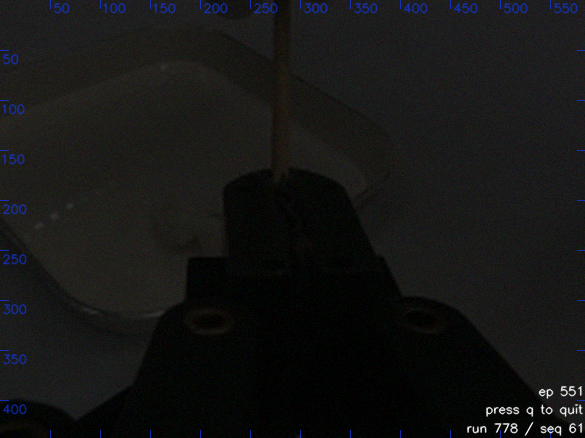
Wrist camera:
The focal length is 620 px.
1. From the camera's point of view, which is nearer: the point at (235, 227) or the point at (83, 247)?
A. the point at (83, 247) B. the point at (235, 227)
B.
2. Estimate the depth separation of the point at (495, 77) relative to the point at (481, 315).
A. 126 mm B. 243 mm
A.
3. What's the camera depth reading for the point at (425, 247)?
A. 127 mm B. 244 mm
B.
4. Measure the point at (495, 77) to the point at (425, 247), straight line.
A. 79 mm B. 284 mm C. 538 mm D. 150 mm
D.
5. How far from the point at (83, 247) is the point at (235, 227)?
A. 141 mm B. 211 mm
A.
